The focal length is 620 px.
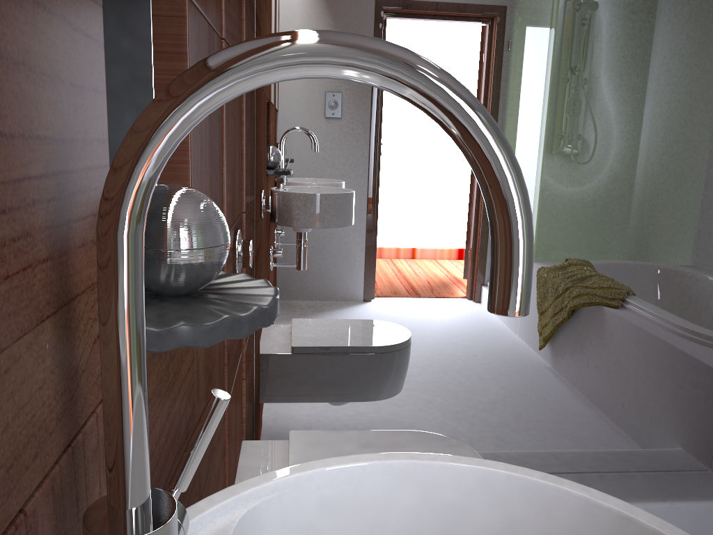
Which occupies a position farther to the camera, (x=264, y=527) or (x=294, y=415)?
(x=294, y=415)

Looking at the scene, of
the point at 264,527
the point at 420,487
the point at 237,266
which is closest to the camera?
the point at 264,527

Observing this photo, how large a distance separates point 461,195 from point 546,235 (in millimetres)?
276

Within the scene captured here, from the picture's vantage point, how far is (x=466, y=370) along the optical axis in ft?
5.94

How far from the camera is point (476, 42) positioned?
5.31ft

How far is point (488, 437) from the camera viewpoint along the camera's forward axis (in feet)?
6.12

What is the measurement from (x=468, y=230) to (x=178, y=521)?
1.47 m

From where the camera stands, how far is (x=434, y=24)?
5.25 feet

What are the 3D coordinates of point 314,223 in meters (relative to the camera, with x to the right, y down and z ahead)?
(-0.11, -0.12, 1.68)

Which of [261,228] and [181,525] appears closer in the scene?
[181,525]

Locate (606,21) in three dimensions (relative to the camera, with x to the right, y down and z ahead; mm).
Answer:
(663, -652, 1641)

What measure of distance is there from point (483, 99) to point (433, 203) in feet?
1.00

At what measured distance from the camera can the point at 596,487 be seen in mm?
1849

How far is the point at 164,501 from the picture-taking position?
0.97ft

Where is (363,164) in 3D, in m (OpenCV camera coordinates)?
(0.02, -0.28, 1.66)

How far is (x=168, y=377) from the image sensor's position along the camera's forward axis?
0.60m

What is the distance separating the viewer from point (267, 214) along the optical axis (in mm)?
1662

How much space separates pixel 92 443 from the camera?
0.38 metres

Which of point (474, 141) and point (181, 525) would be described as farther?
point (181, 525)

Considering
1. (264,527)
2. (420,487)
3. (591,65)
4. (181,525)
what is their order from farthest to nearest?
(591,65) → (420,487) → (264,527) → (181,525)

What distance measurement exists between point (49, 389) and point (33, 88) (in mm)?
145

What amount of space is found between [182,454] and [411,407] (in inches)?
60.8

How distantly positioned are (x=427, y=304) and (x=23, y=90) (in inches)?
60.4
